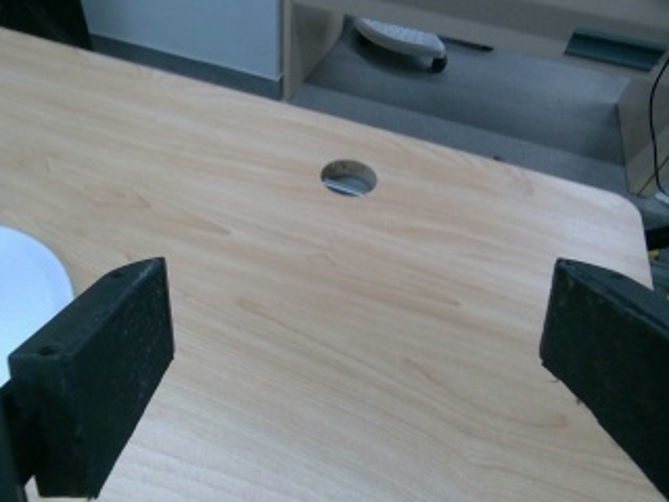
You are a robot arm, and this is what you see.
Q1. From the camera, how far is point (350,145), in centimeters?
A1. The camera is 42.4 centimeters from point (350,145).

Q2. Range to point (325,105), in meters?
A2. 1.486 meters, roughly.

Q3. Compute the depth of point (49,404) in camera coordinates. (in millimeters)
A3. Roughly 61 millimeters.

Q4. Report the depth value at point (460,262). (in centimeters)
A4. Its depth is about 34.0 centimeters.

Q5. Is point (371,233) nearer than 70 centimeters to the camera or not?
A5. yes

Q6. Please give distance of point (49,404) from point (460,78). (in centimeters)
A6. Somewhere around 182.2 centimeters.

